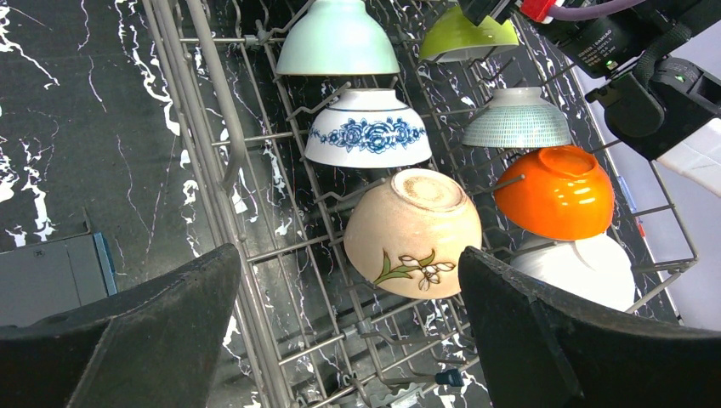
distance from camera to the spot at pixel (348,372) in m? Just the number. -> 0.353
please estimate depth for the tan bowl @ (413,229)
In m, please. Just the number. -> 0.263
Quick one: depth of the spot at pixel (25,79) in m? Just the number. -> 0.293
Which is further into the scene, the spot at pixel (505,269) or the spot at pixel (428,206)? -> spot at pixel (428,206)
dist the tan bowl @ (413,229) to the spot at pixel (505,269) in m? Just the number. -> 0.152
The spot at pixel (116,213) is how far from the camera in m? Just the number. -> 0.298
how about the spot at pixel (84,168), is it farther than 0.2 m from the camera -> yep
